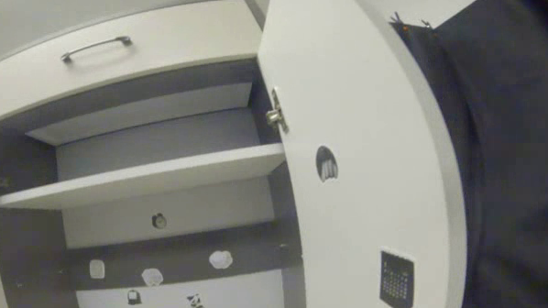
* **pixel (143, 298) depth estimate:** 465 millimetres.
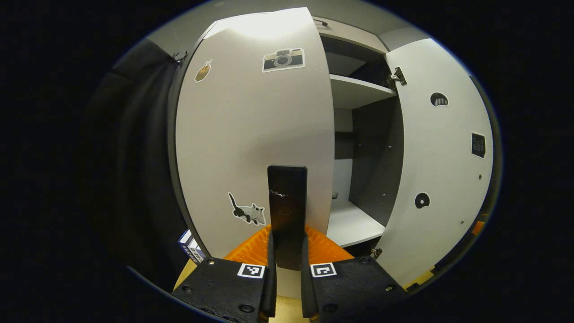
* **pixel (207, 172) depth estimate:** 186 millimetres.
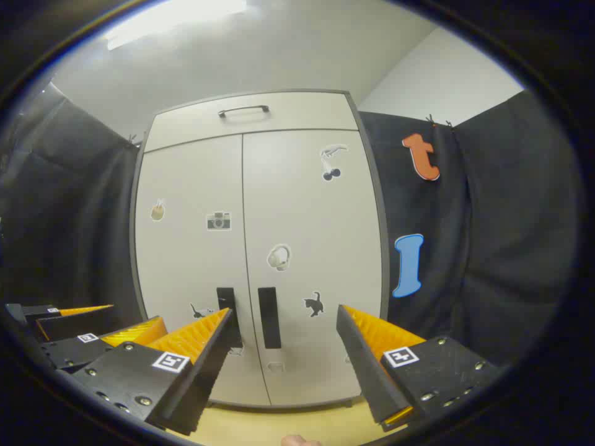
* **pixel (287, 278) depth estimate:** 295 millimetres.
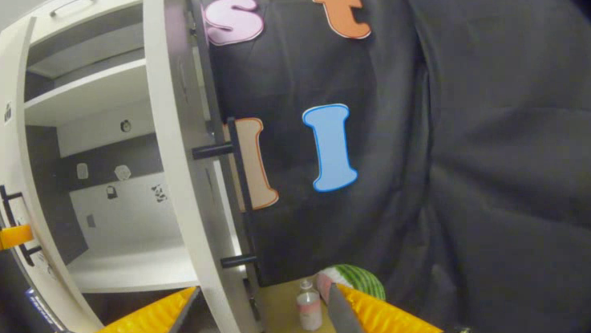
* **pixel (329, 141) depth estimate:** 713 millimetres.
